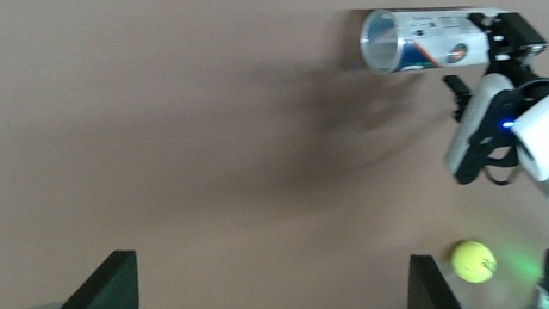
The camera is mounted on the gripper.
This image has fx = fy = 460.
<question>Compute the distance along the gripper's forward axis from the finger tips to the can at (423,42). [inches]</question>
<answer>around 12.9 inches</answer>
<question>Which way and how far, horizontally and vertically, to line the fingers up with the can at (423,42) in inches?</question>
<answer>right by 5.3 inches / up by 3.9 inches</answer>
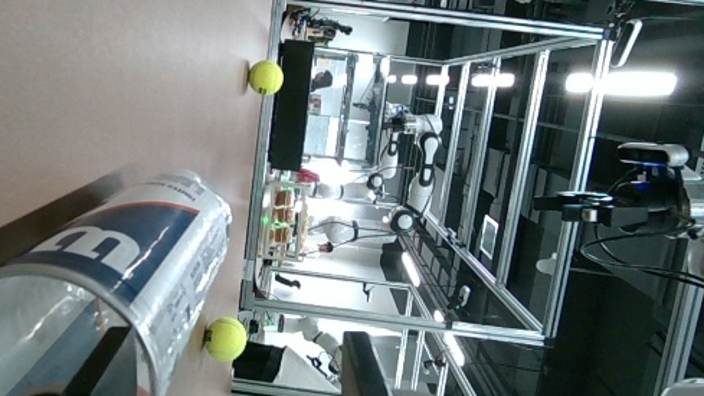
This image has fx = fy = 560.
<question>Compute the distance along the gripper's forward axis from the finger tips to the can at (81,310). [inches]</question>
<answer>around 3.6 inches</answer>
